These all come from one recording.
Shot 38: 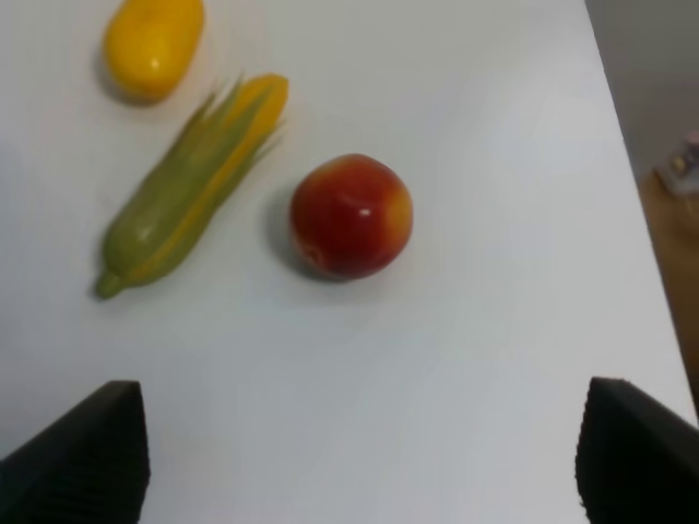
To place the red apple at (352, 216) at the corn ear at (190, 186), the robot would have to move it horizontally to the left in the image.
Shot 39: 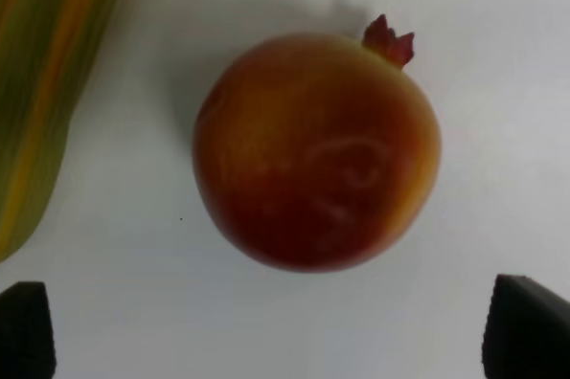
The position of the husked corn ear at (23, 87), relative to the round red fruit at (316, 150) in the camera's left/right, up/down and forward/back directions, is 9.4 cm to the left, 2.2 cm up and 4.0 cm forward.
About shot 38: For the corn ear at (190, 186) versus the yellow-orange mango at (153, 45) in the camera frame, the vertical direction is down.
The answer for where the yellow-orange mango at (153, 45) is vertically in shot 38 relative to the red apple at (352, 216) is up.
